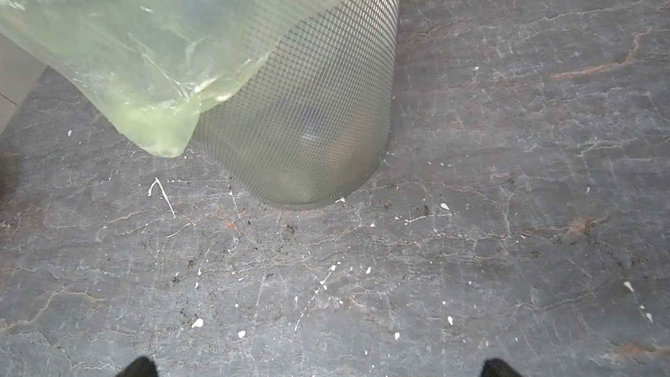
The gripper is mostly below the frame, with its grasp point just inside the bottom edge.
The forward distance from the fingertips along the approach axis to the bin at (317, 94) is 0.15 metres.
The TCP, moving up or down in the tool frame to center on the bin at (317, 94), needs to go 0.04 metres up.
